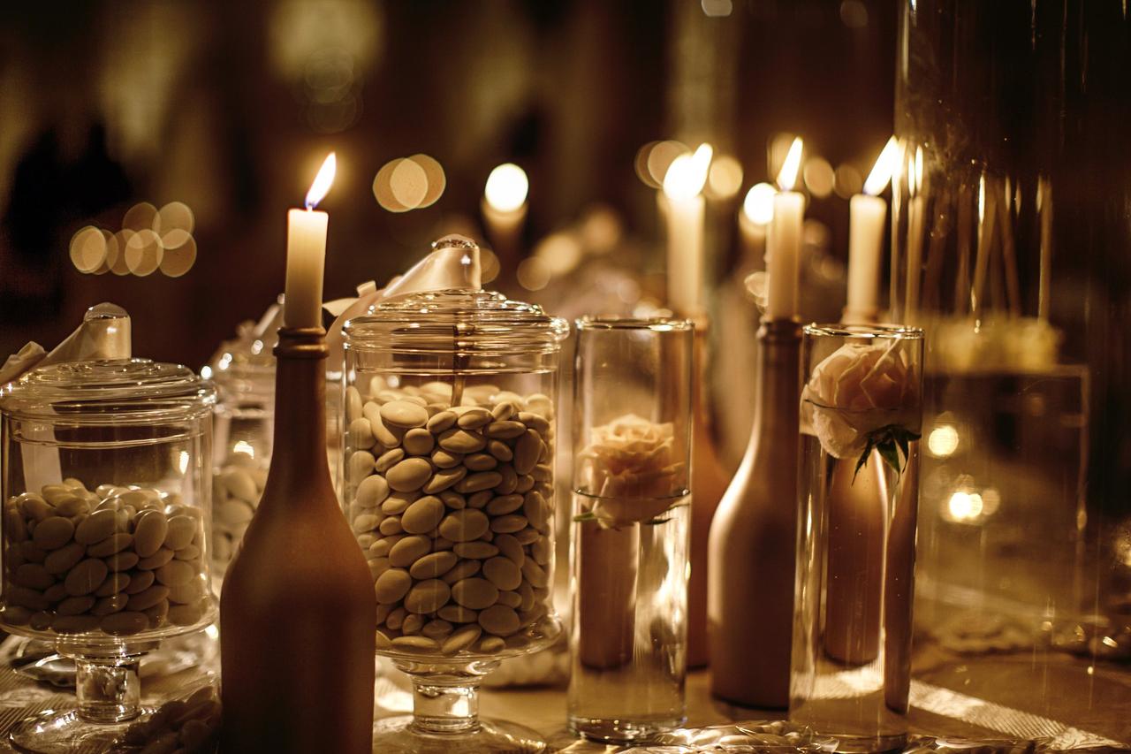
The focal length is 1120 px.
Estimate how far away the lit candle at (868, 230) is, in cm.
98.7
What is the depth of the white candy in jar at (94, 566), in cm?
69.0
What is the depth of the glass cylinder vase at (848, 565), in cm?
71.4
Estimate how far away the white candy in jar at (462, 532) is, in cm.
70.0
